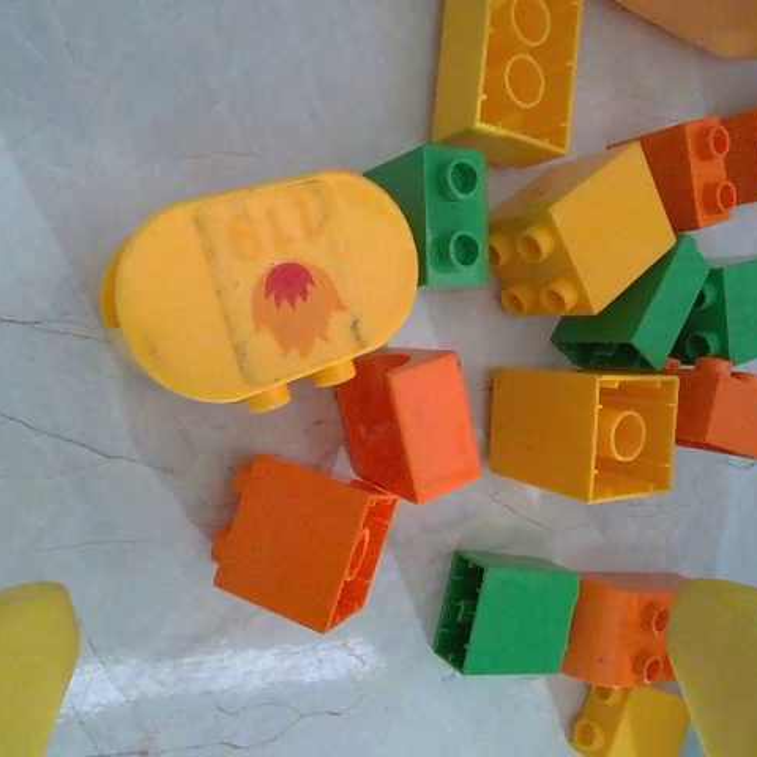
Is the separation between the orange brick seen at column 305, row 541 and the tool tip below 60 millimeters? yes
